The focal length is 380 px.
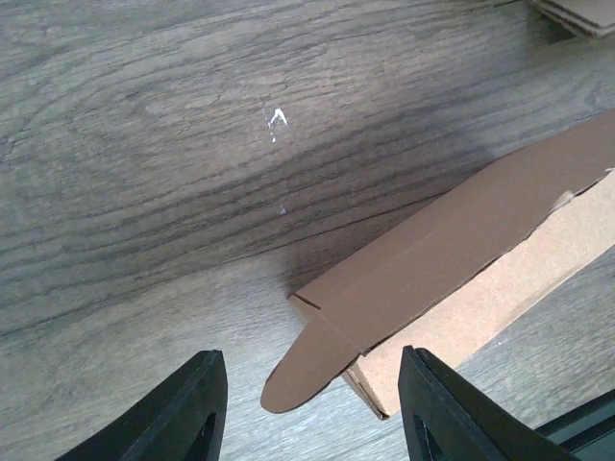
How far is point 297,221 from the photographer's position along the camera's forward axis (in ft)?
0.807

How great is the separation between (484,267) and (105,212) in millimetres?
212

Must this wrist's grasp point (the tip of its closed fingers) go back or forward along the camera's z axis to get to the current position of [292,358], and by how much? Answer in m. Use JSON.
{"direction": "forward", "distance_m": 0.044}

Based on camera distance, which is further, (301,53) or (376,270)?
(301,53)

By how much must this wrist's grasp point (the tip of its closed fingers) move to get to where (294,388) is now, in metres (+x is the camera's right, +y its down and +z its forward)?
(-0.006, 0.015, 0.026)

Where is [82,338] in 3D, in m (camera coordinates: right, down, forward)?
(-0.134, 0.061, 0.218)

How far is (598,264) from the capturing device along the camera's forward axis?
28.0cm

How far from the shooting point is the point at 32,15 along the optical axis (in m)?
0.230

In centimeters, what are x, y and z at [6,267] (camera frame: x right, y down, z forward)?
(-17.7, 1.9, 21.5)

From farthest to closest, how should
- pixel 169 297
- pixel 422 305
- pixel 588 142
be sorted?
1. pixel 169 297
2. pixel 588 142
3. pixel 422 305

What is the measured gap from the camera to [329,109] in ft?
0.841

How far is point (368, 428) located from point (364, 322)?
15.4 cm

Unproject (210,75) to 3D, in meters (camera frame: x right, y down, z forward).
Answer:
(-0.066, -0.104, 0.245)

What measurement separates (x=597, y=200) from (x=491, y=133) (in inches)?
4.60

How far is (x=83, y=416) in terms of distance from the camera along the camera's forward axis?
0.705 ft

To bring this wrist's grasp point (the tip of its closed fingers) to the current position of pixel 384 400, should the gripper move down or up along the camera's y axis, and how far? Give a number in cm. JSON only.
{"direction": "down", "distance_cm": 3.2}

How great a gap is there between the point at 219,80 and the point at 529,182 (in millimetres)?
194

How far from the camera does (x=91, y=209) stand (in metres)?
0.226

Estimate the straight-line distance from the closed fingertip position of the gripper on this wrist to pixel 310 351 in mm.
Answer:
38

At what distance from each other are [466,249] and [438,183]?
5.76 inches

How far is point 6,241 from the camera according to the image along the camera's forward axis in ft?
0.710

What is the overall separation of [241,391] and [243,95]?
0.620 feet

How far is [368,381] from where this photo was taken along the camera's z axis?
0.149 m

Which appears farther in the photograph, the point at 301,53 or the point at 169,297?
the point at 301,53

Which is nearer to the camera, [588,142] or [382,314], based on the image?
[382,314]

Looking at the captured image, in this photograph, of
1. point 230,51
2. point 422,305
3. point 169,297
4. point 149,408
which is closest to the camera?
point 149,408

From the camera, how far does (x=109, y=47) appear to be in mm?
236
